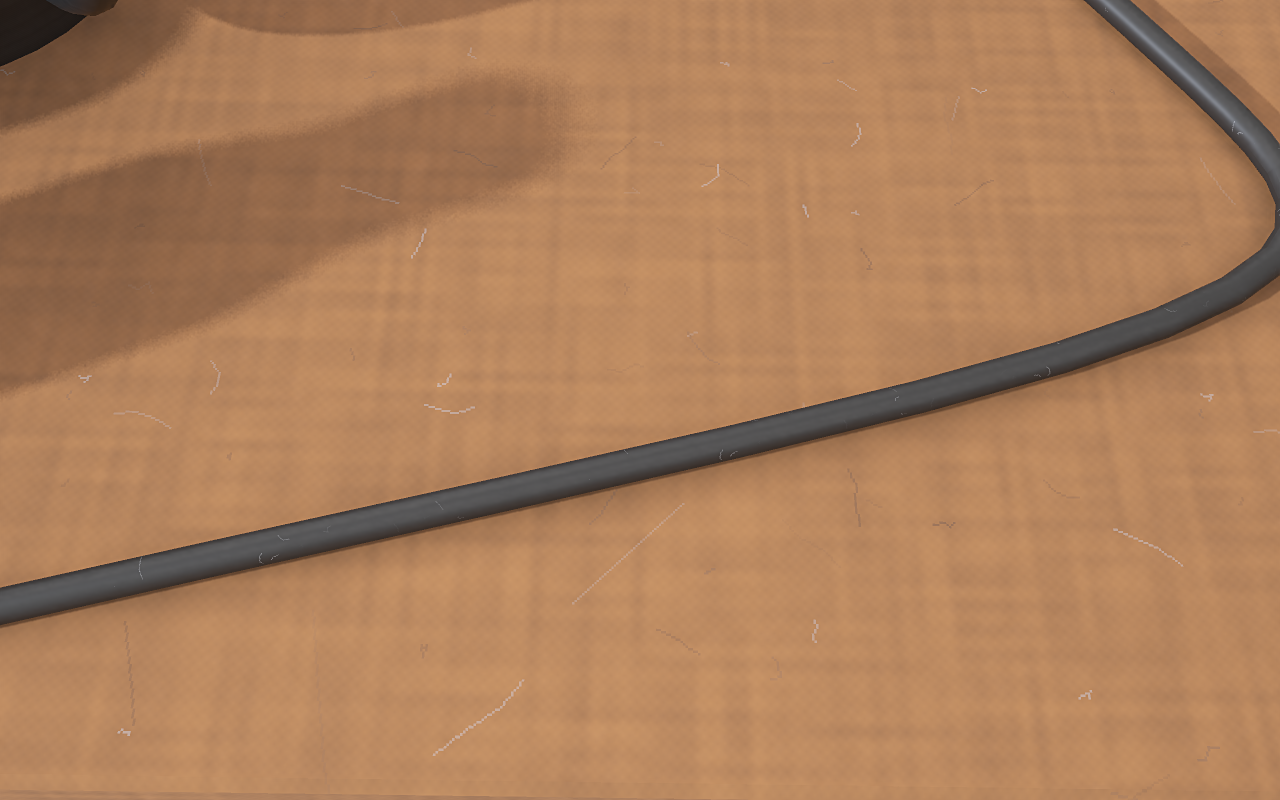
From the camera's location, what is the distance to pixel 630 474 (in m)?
0.222

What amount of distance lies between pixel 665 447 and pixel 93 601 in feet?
0.328

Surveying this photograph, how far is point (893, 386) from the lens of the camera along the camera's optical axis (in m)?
0.231

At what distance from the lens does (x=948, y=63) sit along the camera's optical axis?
0.279 m

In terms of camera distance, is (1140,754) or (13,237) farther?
(13,237)

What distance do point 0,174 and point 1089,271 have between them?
222 mm

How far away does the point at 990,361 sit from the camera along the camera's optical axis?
23.4 centimetres

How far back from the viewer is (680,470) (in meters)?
0.225

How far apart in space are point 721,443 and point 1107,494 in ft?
0.231

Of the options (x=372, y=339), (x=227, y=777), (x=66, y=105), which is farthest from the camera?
(x=66, y=105)

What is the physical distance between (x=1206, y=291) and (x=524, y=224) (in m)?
0.134

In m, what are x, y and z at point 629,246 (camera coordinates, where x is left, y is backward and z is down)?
(0.002, -0.253, -0.031)

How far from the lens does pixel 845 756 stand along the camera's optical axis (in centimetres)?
20.4

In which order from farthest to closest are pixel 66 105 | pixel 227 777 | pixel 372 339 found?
pixel 66 105 > pixel 372 339 > pixel 227 777

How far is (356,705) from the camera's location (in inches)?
8.12

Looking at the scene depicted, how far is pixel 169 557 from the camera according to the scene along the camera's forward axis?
212 mm

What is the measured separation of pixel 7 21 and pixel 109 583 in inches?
5.22

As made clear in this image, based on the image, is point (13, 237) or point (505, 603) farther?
point (13, 237)

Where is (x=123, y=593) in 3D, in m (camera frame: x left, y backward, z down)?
(0.087, -0.211, 0.032)

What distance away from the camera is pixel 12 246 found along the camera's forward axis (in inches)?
9.85

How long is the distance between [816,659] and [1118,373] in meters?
0.083

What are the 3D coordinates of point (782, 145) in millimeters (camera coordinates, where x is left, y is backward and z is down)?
(-30, -266, -54)
